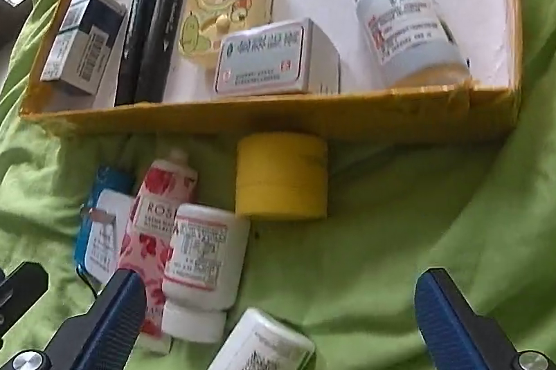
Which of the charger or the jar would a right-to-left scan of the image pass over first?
the jar
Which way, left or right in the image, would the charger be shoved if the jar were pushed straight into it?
left
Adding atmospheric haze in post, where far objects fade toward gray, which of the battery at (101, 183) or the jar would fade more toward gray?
the battery
